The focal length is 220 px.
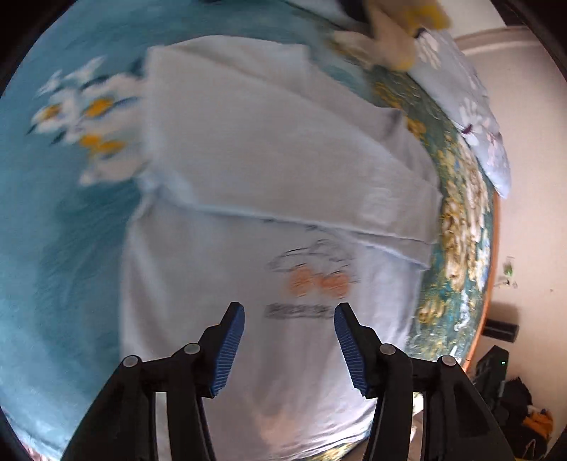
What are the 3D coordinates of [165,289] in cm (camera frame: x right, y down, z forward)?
(-9.7, 3.5, 15.6)

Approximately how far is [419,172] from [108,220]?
1.316 feet

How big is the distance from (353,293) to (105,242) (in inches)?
10.09

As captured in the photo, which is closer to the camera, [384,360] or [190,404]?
[190,404]

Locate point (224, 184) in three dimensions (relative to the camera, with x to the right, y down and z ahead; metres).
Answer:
(-0.050, -0.051, 0.170)

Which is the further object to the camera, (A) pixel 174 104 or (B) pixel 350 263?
(B) pixel 350 263

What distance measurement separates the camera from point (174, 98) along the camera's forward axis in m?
0.14

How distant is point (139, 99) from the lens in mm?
131

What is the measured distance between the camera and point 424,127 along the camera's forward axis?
305 millimetres

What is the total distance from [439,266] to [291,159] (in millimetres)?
352

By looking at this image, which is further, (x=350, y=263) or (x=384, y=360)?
(x=350, y=263)

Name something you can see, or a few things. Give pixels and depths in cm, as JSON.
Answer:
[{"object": "sleeve", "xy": [291, 170], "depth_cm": 19.6}, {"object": "shirt", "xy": [227, 291], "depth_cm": 17.7}]

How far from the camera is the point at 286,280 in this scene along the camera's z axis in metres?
0.20

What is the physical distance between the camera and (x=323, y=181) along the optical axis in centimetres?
21.2

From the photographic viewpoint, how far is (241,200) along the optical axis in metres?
0.18

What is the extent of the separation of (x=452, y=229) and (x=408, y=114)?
251 mm

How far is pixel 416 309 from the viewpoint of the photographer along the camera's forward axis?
317 mm

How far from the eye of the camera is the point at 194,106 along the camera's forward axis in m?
0.15
